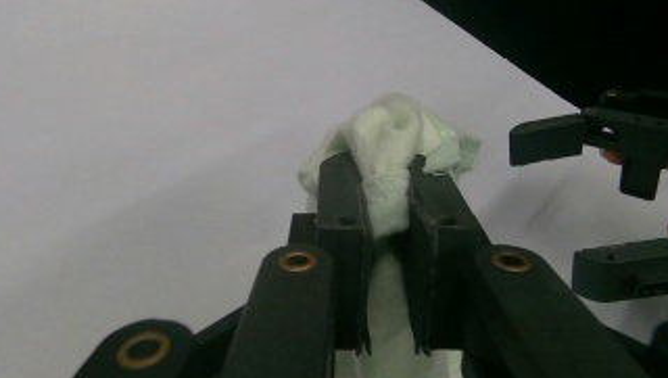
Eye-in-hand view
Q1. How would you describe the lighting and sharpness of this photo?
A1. The photo is dimly lit and a little soft, with a slightly grainy look.

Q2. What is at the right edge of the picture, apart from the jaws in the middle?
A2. It is a set of black mechanical parts that looks like another gripper.

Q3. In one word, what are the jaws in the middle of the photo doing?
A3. Gripping

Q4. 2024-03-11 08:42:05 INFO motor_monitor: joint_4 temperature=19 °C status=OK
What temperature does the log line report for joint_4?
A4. 19 °C

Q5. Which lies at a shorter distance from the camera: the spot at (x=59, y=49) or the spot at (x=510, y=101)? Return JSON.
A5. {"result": "spot at (x=59, y=49)"}

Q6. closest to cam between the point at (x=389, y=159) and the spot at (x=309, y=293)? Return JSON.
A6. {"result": "spot at (x=309, y=293)"}

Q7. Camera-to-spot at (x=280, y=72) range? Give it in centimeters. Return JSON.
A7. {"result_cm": 32.4}

